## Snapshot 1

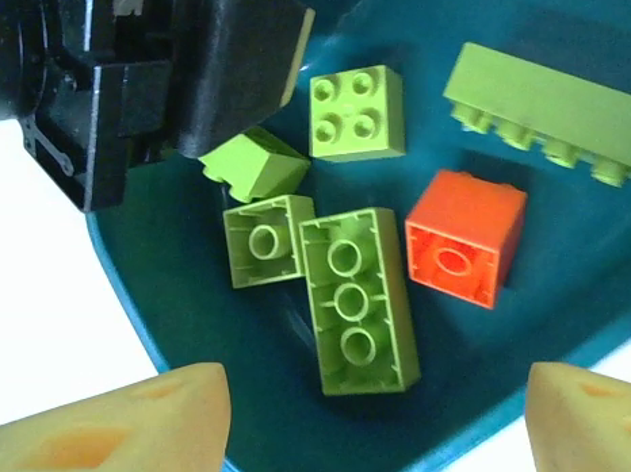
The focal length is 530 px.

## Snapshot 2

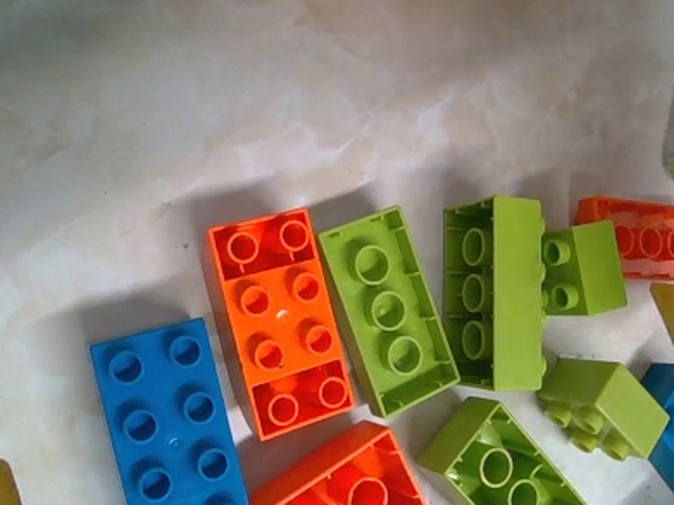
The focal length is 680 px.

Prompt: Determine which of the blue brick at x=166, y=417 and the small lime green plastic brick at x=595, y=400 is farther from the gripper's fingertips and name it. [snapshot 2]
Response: the small lime green plastic brick

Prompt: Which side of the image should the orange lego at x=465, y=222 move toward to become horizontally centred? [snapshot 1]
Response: left

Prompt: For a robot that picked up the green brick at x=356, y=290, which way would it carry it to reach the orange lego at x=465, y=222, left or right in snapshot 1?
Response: right

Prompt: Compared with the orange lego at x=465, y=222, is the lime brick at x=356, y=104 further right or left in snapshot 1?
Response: left

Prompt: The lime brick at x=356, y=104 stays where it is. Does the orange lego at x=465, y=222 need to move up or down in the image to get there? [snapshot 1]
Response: up

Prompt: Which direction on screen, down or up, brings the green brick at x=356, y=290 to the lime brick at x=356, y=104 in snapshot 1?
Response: up

